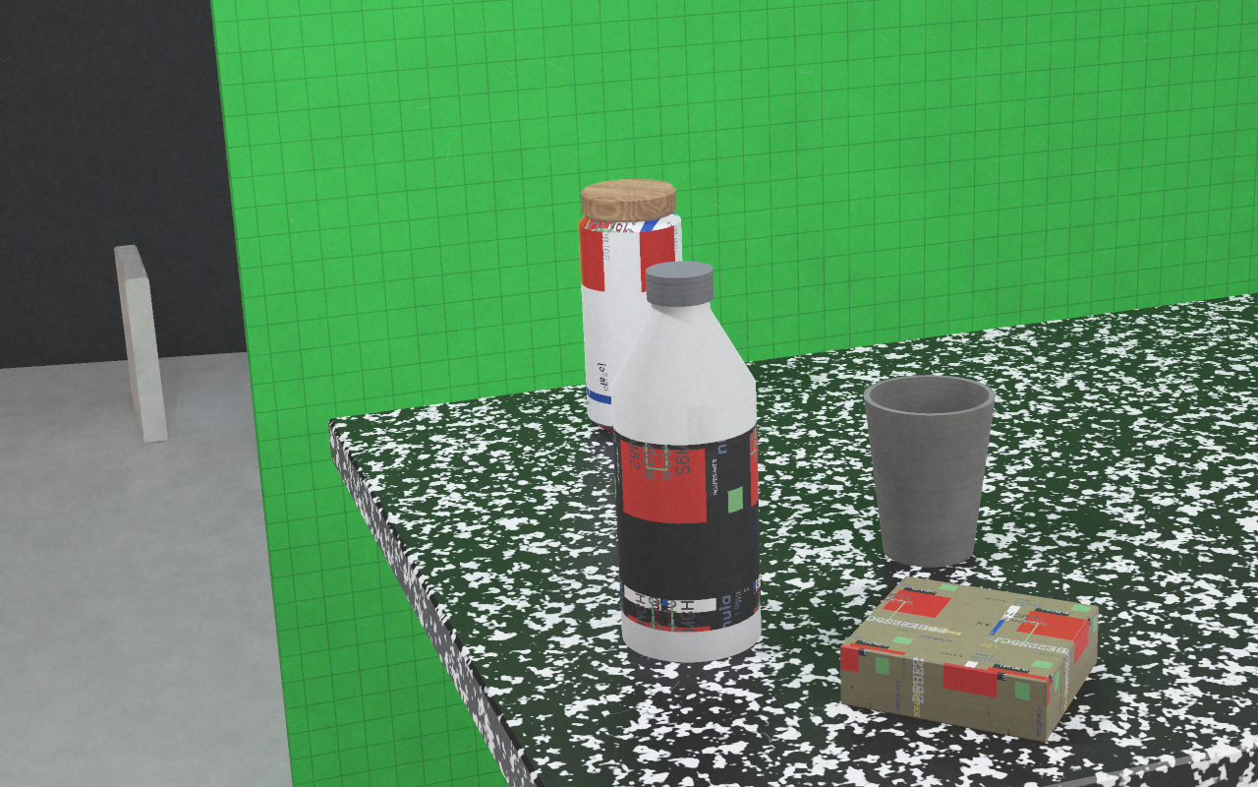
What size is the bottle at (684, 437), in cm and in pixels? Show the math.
Real span ≈ 18.1 cm
Endpoints: (680, 262), (691, 661)
Span in pixels = √((691 − 680)² + (661 − 262)²) = 399 px
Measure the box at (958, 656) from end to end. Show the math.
Real span ≈ 10.4 cm
Endpoints: (847, 639), (1086, 676)
Span in pixels = √((1086 − 847)² + (676 − 639)²) = 242 px
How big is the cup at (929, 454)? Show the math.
Real span ≈ 10.0 cm
Endpoints: (929, 375), (929, 567)
Span in pixels = 567 − 375 = 192 px
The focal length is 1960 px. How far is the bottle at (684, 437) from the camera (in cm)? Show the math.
Depth = focal length × real span ÷ span in pixels = 1960 × 18.1 ÷ 399 = 88.9 cm
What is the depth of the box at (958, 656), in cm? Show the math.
Depth = focal length × real span ÷ span in pixels = 1960 × 10.4 ÷ 242 = 84.2 cm
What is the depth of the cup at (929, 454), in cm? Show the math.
Depth = focal length × real span ÷ span in pixels = 1960 × 10.0 ÷ 192 = 102.1 cm
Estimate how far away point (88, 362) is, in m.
3.745
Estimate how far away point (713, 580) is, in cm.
87.9
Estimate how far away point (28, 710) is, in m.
2.346
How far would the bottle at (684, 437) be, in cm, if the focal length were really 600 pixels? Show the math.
Depth = focal length × real span ÷ span in pixels = 600 × 18.1 ÷ 399 = 27.2 cm
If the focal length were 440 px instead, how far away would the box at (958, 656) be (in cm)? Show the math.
Depth = focal length × real span ÷ span in pixels = 440 × 10.4 ÷ 242 = 18.9 cm
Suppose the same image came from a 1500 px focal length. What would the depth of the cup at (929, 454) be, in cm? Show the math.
Depth = focal length × real span ÷ span in pixels = 1500 × 10.0 ÷ 192 = 78.1 cm
